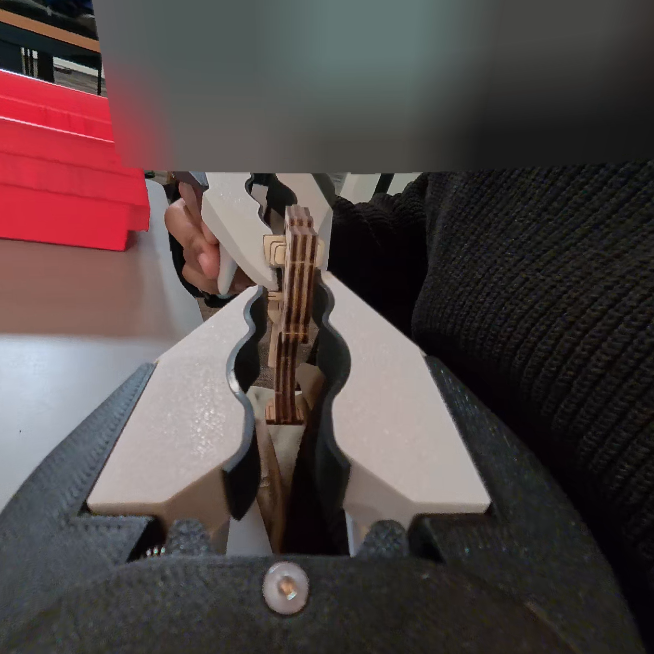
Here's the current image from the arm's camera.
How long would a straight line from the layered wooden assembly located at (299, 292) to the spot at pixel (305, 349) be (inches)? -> Best guess: 1.2 inches.
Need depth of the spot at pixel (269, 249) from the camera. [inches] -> The depth is 6.0 inches.
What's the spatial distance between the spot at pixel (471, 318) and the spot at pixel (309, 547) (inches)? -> The distance is about 5.4 inches.
